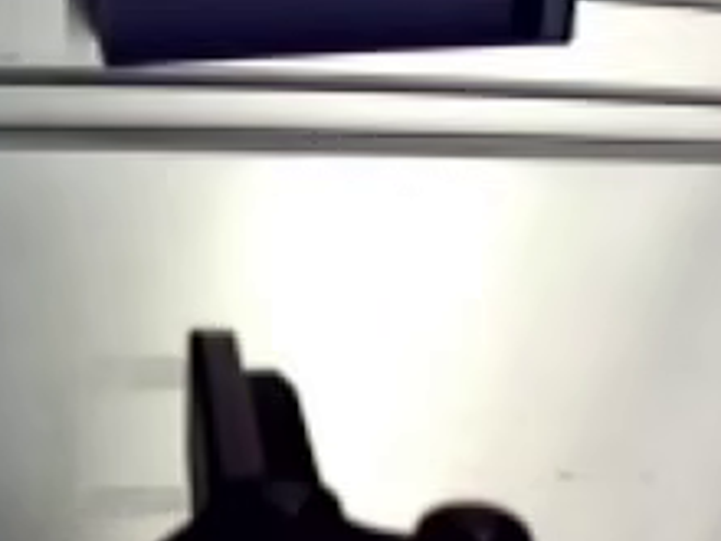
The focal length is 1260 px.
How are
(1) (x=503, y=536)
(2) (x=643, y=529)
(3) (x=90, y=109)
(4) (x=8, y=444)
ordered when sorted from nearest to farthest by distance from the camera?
1. (1) (x=503, y=536)
2. (3) (x=90, y=109)
3. (4) (x=8, y=444)
4. (2) (x=643, y=529)

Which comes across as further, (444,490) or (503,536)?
(444,490)

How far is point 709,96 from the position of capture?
62.5 cm

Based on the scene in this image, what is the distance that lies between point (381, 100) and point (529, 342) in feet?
0.510

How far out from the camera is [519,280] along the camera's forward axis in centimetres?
63.0

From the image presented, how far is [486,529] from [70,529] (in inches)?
21.64

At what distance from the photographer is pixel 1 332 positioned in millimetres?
574

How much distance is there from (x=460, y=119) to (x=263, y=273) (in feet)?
0.389

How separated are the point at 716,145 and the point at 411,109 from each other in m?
0.172

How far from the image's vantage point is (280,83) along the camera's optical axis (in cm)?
56.3

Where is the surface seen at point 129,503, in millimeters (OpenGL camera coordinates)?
(-117, -121, -635)

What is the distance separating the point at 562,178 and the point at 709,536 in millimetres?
284

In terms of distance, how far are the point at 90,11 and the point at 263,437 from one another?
413 mm

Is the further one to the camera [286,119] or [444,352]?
[444,352]

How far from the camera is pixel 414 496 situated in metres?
0.680

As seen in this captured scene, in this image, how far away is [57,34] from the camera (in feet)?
1.718

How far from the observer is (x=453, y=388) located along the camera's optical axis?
65.2cm

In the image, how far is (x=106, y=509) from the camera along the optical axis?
2.080 ft

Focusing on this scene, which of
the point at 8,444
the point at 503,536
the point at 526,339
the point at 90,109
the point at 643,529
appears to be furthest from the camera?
the point at 643,529

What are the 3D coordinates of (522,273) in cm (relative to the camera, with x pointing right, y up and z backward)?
(8.2, -0.2, -62.9)

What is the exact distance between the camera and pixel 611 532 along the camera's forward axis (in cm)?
73.1

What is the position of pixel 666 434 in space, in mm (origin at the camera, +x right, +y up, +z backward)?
(178, -93, -704)

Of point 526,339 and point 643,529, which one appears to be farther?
point 643,529
